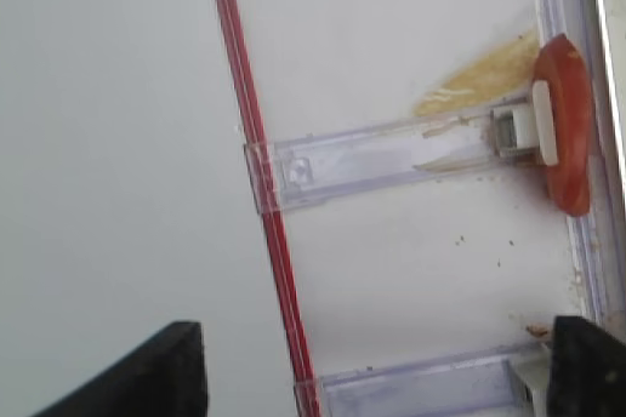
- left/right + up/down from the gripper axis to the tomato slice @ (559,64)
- Right 0.085 m / up 0.039 m
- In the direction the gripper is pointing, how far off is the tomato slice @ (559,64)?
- Around 0.174 m
